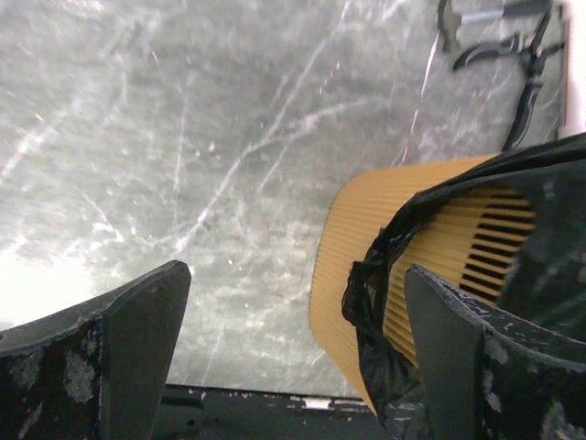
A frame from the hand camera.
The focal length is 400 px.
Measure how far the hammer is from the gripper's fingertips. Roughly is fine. ~40cm
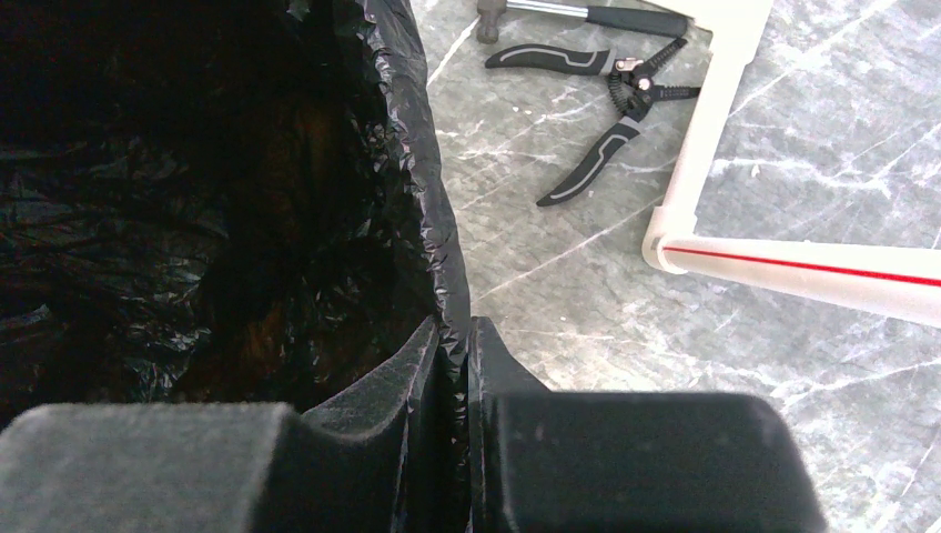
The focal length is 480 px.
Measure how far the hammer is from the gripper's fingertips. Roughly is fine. ~35cm
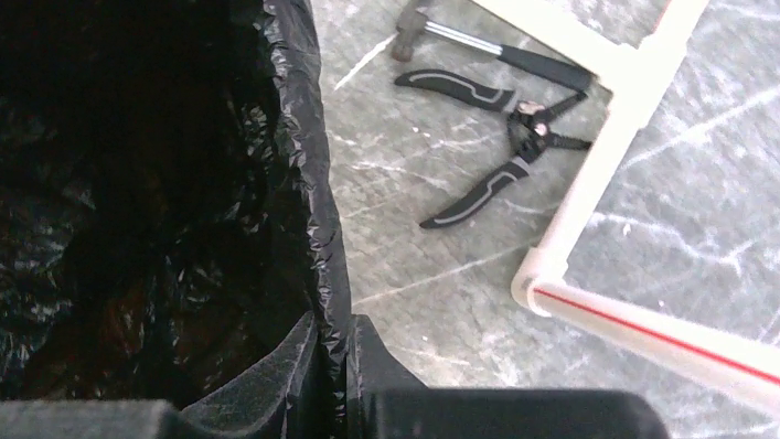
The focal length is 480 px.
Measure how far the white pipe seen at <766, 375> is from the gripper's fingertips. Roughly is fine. ~16cm
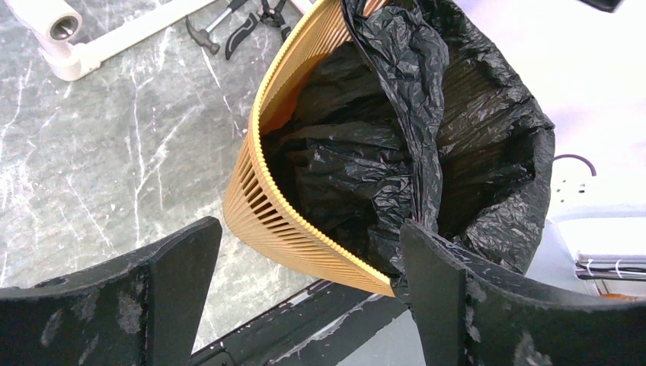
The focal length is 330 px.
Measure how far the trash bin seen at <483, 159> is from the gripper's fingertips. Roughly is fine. ~25cm
